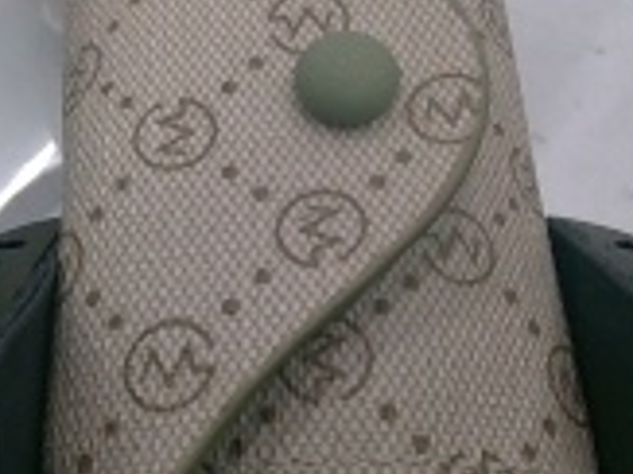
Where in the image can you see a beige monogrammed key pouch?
(297, 172)

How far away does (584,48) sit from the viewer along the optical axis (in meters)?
0.289

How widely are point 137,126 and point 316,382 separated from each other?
2.9 cm

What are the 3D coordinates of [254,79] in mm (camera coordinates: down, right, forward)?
(-15, -6, 80)

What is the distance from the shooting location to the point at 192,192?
0.075 meters

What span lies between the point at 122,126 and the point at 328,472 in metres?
0.037

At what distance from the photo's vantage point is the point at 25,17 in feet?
0.879

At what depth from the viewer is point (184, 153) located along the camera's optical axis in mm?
77

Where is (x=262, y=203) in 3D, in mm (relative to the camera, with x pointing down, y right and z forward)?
(-3, -5, 75)

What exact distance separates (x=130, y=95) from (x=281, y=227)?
0.068 ft

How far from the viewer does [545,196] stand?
26.0 centimetres

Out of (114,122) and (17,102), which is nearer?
(114,122)

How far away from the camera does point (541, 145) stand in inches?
10.61

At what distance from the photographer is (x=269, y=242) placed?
0.073 metres

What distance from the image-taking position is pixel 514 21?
0.964 ft
